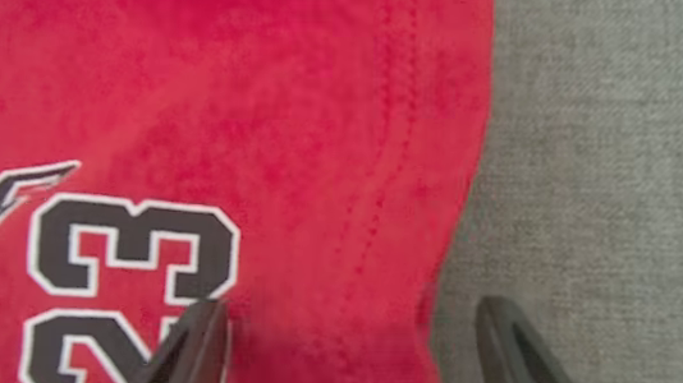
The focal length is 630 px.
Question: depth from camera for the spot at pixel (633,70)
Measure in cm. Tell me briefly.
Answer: The spot at pixel (633,70) sits 10.8 centimetres from the camera.

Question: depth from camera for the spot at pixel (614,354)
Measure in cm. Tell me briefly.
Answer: The spot at pixel (614,354) sits 9.9 centimetres from the camera.

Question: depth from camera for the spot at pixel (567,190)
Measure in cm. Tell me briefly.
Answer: The spot at pixel (567,190) sits 10.5 centimetres from the camera.

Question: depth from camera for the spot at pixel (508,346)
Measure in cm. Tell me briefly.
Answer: The spot at pixel (508,346) sits 8.8 centimetres from the camera.

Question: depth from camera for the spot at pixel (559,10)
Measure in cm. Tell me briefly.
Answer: The spot at pixel (559,10) sits 11.2 centimetres from the camera.

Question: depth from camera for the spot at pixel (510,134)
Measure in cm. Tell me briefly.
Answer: The spot at pixel (510,134) sits 10.9 centimetres from the camera.

